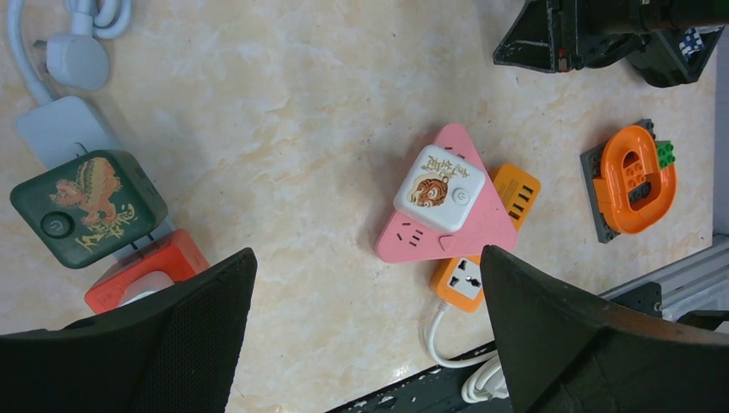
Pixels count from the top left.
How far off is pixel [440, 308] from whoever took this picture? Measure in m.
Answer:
Looks like 0.399 metres.
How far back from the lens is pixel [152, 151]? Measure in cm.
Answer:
29.6 centimetres or so.
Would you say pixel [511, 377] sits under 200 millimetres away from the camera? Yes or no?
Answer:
Yes
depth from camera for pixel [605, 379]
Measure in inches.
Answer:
The depth is 2.8 inches.
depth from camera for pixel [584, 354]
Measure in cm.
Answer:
Approximately 7.8 centimetres.
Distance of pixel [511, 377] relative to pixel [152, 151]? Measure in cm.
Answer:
Around 30.0 centimetres, point to point.
